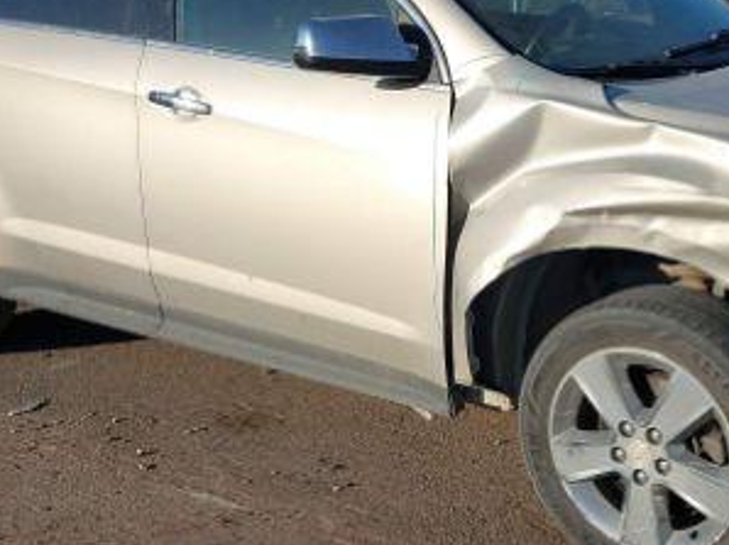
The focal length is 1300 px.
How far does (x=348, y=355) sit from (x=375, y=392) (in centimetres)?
13

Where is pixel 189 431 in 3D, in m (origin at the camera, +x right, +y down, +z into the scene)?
(-0.58, 0.53, 4.36)

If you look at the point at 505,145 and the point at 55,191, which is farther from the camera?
the point at 55,191

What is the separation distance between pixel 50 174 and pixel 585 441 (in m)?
2.07

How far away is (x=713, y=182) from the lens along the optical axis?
9.82 ft

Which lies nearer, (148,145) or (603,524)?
(603,524)

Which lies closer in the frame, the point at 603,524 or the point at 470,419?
the point at 603,524

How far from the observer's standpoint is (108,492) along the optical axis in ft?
12.9

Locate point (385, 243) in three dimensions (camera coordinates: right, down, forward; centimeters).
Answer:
(6, -8, 355)

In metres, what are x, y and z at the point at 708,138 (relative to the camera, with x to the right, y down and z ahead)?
(0.81, -0.32, 3.02)

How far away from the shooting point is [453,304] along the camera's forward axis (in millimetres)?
3474

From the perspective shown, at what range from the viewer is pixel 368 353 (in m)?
3.74

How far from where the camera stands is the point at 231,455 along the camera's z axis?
4.16 meters

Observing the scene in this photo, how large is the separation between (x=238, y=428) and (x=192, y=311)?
0.46 m

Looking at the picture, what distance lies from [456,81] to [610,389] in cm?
91

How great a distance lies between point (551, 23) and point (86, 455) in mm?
1989

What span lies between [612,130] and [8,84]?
2.22 meters

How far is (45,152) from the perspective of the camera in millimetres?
4361

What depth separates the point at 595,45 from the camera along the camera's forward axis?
147 inches

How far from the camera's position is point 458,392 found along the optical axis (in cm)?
362

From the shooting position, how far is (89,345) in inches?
205
